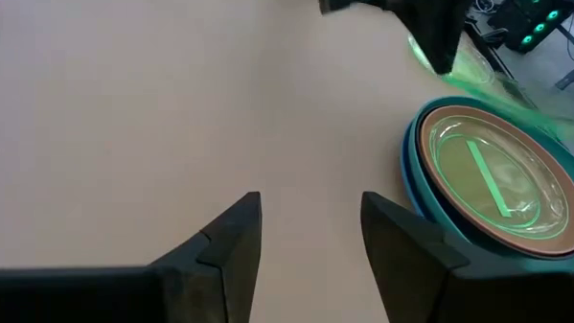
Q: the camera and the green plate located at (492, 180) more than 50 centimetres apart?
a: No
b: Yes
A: a
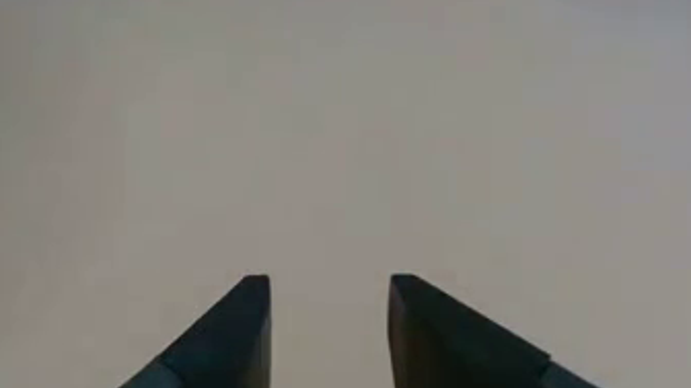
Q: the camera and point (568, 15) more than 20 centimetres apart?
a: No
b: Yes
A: b
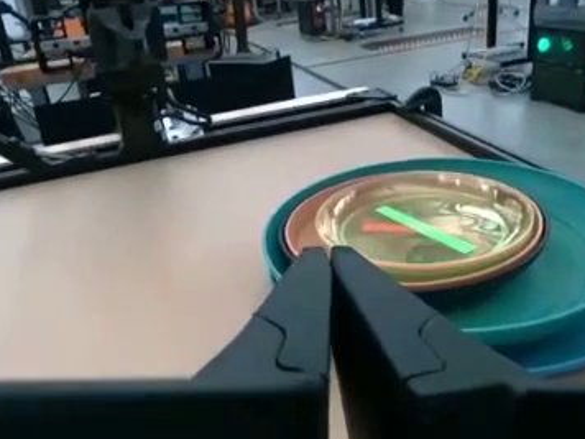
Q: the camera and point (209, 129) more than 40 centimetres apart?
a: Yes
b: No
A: a
